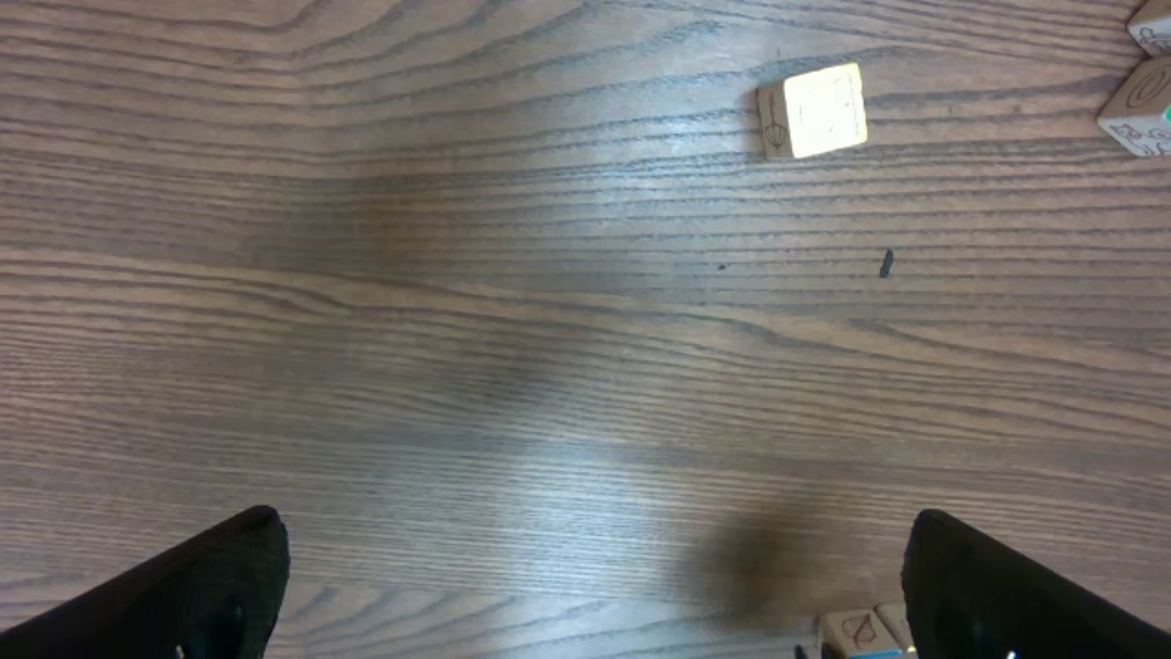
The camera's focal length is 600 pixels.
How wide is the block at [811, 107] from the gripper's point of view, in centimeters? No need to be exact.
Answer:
Somewhere near 4 cm.
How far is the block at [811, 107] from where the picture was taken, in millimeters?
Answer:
224 mm from the camera.
